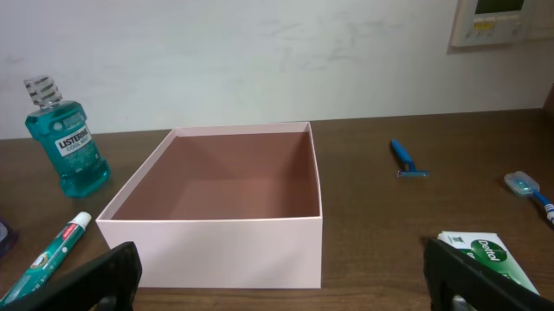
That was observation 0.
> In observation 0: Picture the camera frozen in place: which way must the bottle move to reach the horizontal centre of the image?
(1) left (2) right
(2)
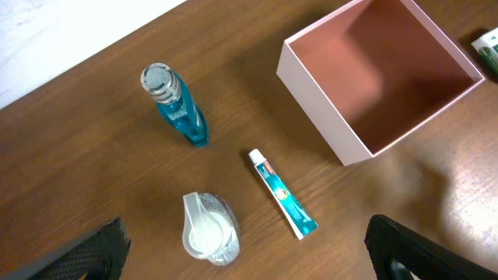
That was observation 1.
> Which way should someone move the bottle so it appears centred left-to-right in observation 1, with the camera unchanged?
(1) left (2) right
(2)
